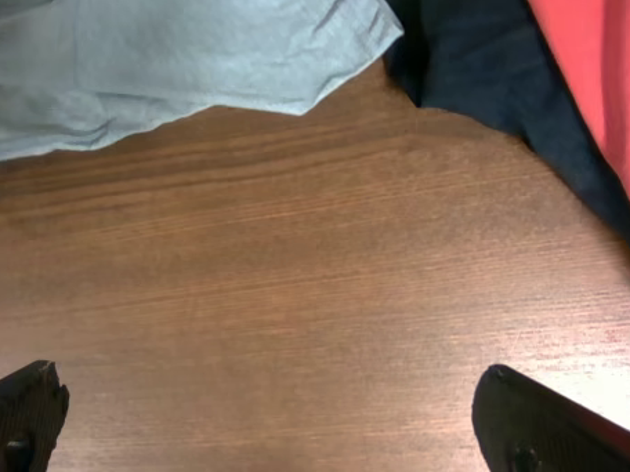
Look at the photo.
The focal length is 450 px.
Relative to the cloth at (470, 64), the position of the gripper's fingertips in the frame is lower.
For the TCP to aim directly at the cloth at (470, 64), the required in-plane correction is 110 mm to the right and 48 mm up.
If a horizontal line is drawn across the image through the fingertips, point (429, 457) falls below it.
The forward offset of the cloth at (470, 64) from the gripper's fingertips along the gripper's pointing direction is 189 mm.
